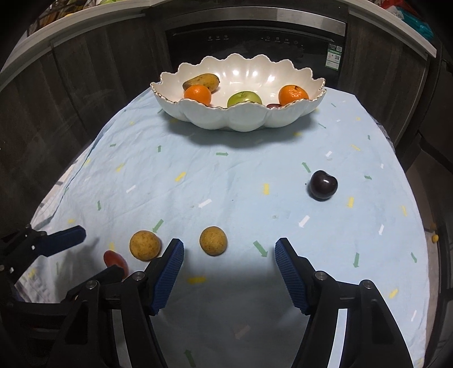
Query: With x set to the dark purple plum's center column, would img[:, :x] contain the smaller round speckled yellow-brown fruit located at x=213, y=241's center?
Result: yes
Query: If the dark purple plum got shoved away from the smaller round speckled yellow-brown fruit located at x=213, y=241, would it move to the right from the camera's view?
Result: yes
